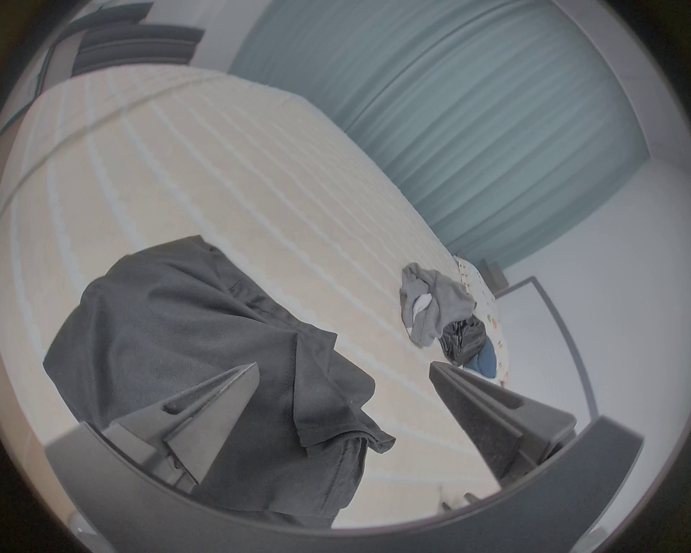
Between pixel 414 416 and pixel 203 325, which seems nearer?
pixel 203 325

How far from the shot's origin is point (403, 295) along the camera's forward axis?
41.1cm

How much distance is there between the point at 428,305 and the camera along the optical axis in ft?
1.29

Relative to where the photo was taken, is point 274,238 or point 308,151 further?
point 308,151

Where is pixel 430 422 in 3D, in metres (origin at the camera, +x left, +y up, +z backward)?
(-0.163, -0.277, -0.283)

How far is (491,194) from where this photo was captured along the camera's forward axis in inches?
42.68

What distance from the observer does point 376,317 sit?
32.5 cm

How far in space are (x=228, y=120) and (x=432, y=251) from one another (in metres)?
0.90

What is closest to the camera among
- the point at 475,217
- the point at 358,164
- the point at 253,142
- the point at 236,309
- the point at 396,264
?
the point at 236,309

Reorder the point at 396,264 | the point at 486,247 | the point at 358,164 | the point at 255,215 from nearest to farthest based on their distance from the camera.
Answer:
1. the point at 255,215
2. the point at 396,264
3. the point at 358,164
4. the point at 486,247

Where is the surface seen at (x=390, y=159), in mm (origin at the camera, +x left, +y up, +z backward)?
(-332, 868, -1220)

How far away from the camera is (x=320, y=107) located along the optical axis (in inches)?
44.99

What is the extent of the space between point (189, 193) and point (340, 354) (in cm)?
29.4

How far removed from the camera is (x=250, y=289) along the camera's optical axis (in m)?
0.19

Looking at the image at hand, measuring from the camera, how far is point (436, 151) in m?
1.08

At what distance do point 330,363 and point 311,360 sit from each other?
34mm

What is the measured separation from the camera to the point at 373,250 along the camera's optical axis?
16.98 inches

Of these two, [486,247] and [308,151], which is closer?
[308,151]

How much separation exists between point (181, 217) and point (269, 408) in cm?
23.1

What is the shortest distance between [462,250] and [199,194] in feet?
5.71

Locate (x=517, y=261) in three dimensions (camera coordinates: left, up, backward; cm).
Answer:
(-147.6, 13.5, -124.9)

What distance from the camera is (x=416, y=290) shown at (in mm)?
414

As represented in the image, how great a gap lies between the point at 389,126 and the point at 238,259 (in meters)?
1.45
